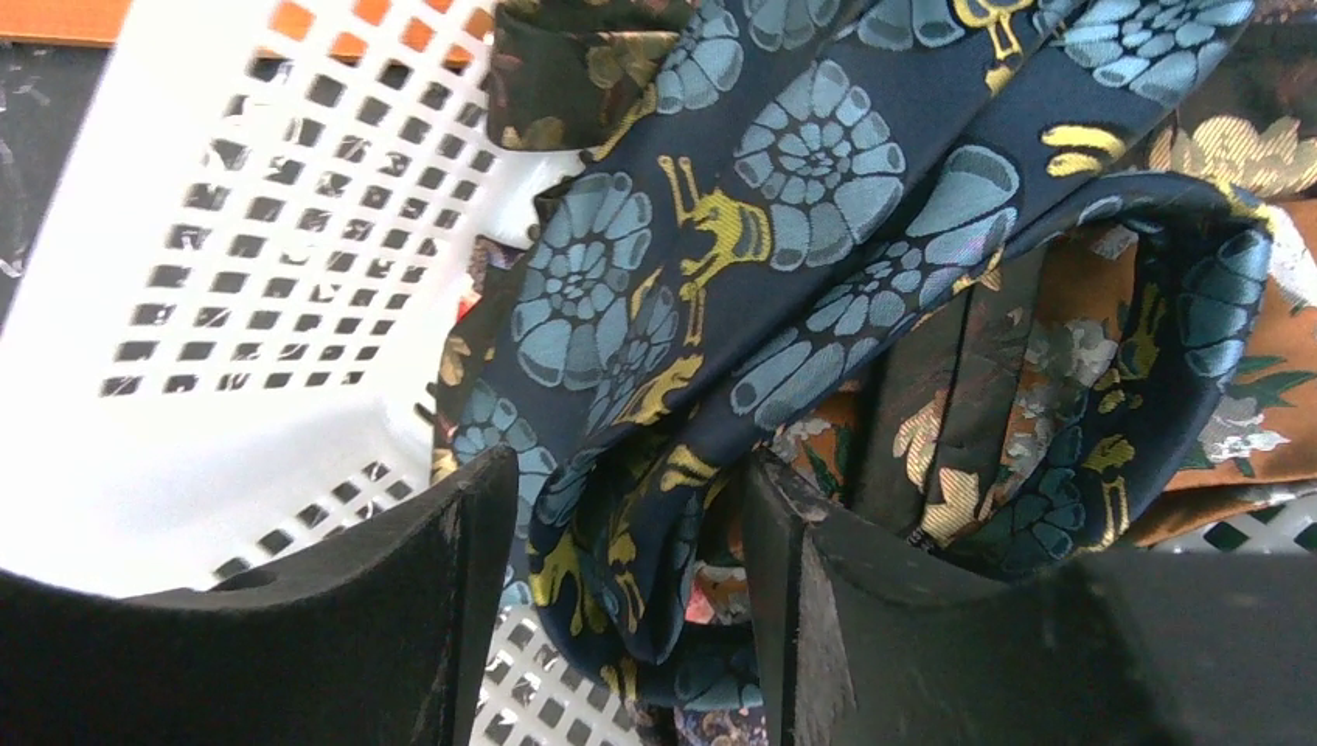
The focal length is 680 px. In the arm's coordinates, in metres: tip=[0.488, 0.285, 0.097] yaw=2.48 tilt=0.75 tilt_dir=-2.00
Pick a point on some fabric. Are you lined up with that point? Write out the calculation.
Fabric: at (792, 190)
Where the gripper would land if it went straight down: (631, 451)
Error right in the picture ~ 0.035 m
Error up in the picture ~ 0.056 m
Picture right, in the arm's axes = (cos(yaw), sin(yaw)) = (cos(2.48), sin(2.48)) = (-0.789, 0.614)
Picture up, in the arm's axes = (-sin(yaw), cos(yaw)) = (-0.614, -0.789)
Move = error right * picture right + error up * picture up = 0.035 * (-0.789, 0.614) + 0.056 * (-0.614, -0.789) = (-0.062, -0.023) m
New position = tip + move = (0.488, 0.285) + (-0.062, -0.023) = (0.426, 0.262) m
Length of the move = sqrt((-0.062)**2 + (-0.023)**2) = 0.066 m
Lined up (within 0.02 m)? 0.066 >= 0.02, so no
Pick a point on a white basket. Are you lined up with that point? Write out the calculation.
White basket: at (230, 317)
Where the gripper would land if it went straight down: (631, 451)
Error right in the picture ~ -0.104 m
Error up in the picture ~ 0.031 m
Picture right, in the arm's axes = (cos(yaw), sin(yaw)) = (cos(2.48), sin(2.48)) = (-0.789, 0.614)
Picture up, in the arm's axes = (-sin(yaw), cos(yaw)) = (-0.614, -0.789)
Move = error right * picture right + error up * picture up = -0.104 * (-0.789, 0.614) + 0.031 * (-0.614, -0.789) = (0.063, -0.088) m
New position = tip + move = (0.488, 0.285) + (0.063, -0.088) = (0.551, 0.197) m
Length of the move = sqrt(0.063**2 + (-0.088)**2) = 0.108 m
Lined up (within 0.02 m)? 0.108 >= 0.02, so no
